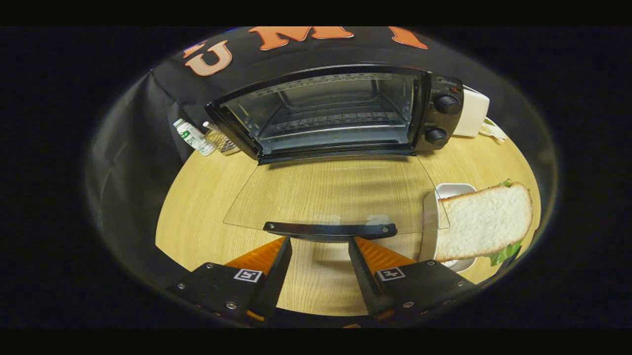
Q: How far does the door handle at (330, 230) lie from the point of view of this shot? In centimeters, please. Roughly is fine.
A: That's 15 centimeters.
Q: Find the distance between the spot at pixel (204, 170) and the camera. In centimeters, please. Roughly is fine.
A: Around 44 centimeters.
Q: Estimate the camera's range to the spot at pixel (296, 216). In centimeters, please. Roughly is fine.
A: 25 centimeters, roughly.
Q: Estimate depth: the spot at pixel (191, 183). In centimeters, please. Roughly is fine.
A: Approximately 42 centimeters.
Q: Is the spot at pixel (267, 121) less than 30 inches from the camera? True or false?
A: True
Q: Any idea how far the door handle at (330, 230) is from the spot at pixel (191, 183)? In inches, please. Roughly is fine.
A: Best guess: 20 inches.
